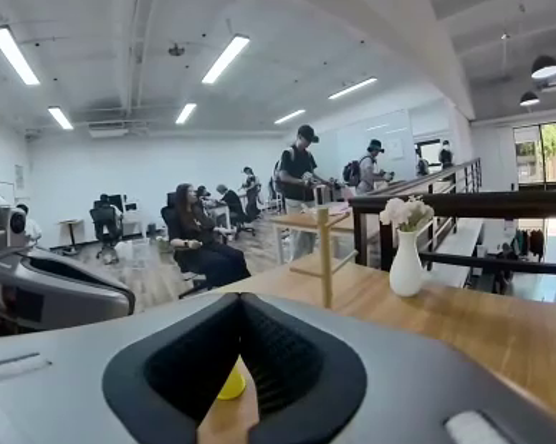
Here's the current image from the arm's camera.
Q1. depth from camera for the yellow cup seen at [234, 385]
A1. 37.9 cm

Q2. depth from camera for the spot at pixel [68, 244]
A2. 380.5 cm

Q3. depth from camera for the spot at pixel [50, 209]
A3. 347.0 cm

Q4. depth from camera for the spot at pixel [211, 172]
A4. 539.2 cm

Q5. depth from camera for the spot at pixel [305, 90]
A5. 576.9 cm

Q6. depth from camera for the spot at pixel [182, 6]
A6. 178.6 cm

